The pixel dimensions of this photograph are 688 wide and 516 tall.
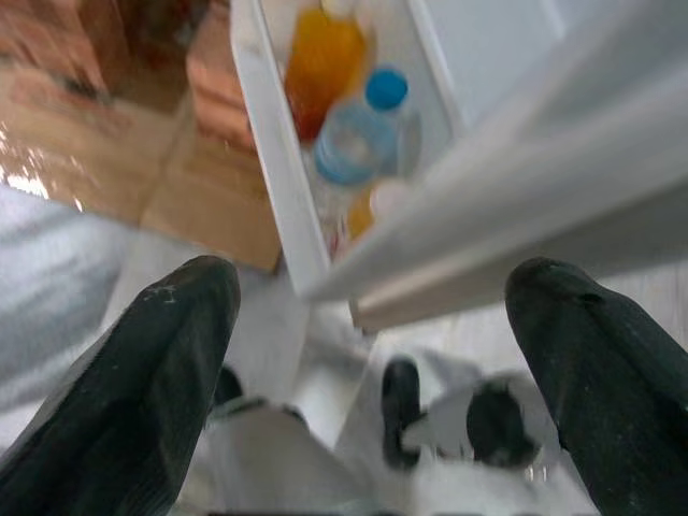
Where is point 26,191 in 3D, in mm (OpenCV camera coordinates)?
(-500, -104, 678)

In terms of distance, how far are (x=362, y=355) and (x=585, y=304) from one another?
0.692 metres

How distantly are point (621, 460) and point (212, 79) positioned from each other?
677 millimetres

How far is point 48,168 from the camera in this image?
0.692m

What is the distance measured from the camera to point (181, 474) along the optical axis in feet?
0.245

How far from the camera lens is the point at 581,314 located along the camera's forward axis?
75mm

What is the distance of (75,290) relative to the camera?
66.6 cm

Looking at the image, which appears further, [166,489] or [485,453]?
[485,453]

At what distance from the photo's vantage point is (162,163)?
2.426 ft

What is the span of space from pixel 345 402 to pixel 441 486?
21.9cm

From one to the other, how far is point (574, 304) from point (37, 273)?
77.1 cm

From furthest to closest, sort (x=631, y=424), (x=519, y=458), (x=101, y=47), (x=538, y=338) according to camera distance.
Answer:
(x=101, y=47) → (x=519, y=458) → (x=538, y=338) → (x=631, y=424)

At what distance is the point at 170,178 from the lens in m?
0.737

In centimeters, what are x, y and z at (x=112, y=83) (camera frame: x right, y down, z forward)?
(-40.2, -30.0, 74.4)

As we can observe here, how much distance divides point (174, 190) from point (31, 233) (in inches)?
8.59

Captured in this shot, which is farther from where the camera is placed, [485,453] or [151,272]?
[151,272]

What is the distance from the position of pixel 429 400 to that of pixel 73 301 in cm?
59.7

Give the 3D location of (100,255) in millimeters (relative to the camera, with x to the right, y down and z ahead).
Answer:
(-388, -5, 686)

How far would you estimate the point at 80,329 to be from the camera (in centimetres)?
65.5

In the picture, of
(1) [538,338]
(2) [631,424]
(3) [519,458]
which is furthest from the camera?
(3) [519,458]

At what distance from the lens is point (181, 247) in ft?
2.356

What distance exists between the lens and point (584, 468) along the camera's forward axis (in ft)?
0.243

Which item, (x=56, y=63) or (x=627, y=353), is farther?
(x=56, y=63)
